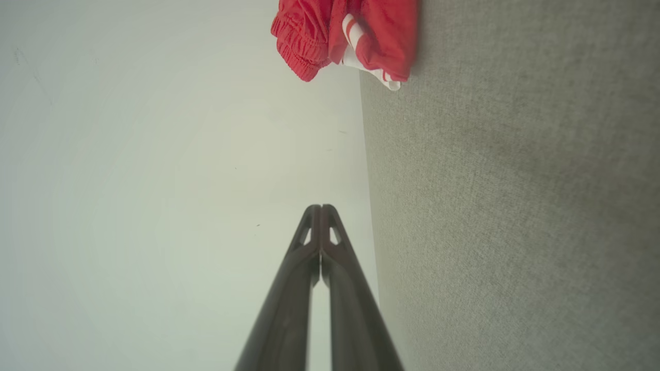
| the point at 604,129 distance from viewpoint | 7.4 cm. |
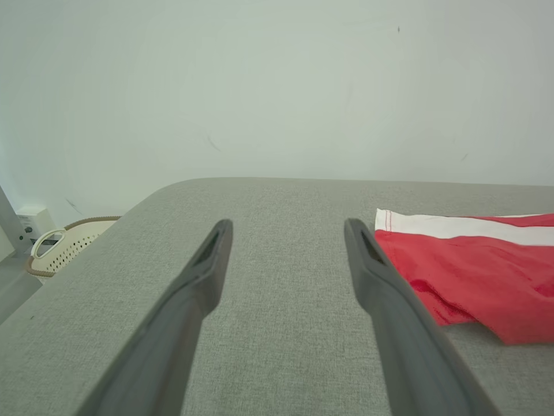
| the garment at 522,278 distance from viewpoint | 20.8 cm. |
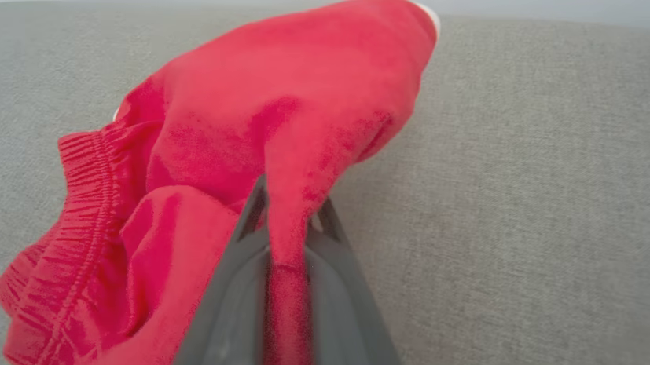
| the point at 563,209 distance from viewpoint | 15.8 cm. |
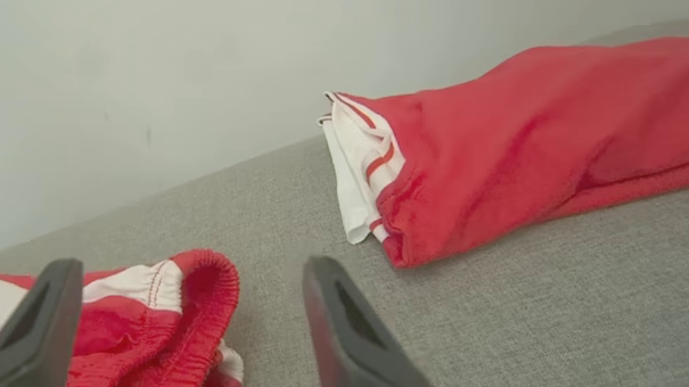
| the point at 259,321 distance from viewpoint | 24.9 cm. |
